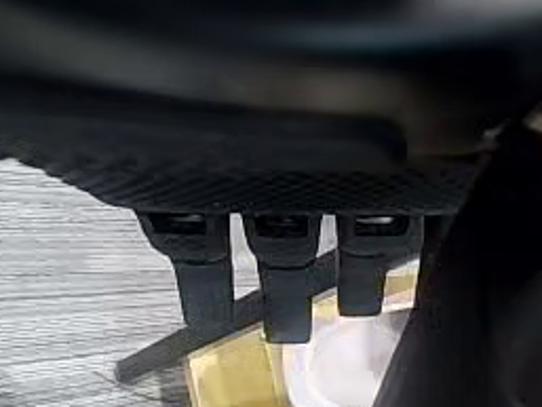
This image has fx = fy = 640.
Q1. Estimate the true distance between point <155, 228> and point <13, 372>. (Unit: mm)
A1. 523 mm

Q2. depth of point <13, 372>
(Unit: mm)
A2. 592 mm

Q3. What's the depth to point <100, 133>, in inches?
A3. 2.6 in

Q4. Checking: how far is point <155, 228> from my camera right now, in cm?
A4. 13.8 cm

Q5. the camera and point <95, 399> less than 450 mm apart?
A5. nope

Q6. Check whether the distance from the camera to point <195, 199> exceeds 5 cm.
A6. yep

